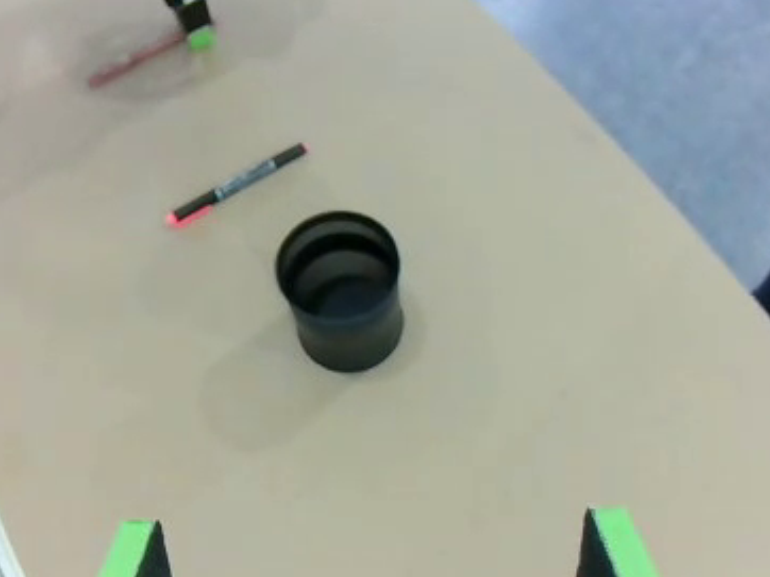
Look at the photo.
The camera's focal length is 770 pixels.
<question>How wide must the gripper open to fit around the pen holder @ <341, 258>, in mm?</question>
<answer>79 millimetres.</answer>
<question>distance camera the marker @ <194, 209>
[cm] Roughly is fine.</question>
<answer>64 centimetres.</answer>
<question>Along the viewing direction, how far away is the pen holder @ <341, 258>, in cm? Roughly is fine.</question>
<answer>56 centimetres.</answer>
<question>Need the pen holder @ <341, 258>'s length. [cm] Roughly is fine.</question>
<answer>12 centimetres.</answer>
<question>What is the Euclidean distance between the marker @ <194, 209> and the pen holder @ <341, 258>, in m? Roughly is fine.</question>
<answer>0.16 metres.</answer>
